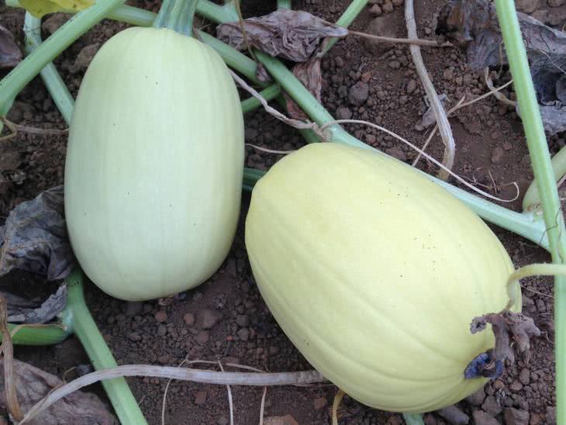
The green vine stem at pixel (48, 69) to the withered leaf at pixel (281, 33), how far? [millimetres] 223
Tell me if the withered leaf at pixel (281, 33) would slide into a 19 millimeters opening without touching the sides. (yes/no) No.
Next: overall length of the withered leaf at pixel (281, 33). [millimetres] 120
